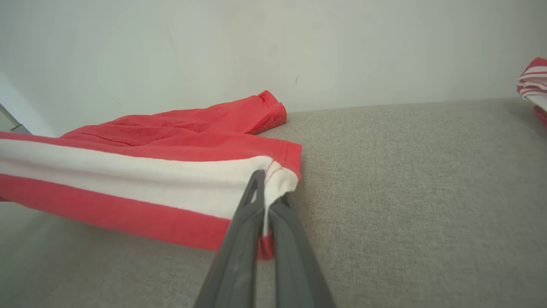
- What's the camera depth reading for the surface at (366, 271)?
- 12.2 cm
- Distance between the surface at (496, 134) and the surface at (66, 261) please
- 40.2 cm
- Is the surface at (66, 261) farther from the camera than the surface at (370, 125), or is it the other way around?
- the surface at (370, 125)
